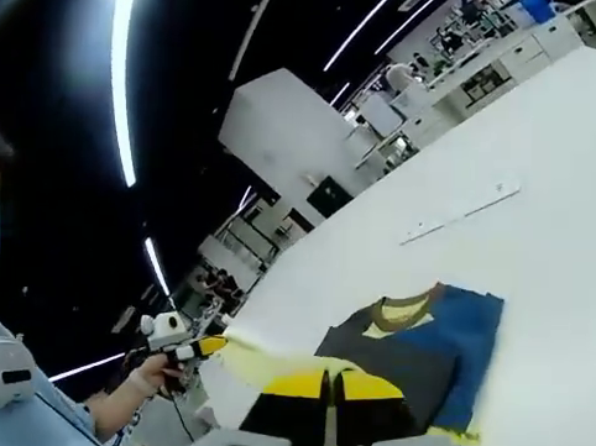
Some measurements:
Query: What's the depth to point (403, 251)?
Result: Around 485 mm
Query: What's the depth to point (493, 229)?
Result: Around 293 mm
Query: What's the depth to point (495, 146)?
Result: Around 435 mm
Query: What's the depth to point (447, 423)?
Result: Around 143 mm
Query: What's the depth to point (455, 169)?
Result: Around 537 mm
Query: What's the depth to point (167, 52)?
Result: Around 1932 mm
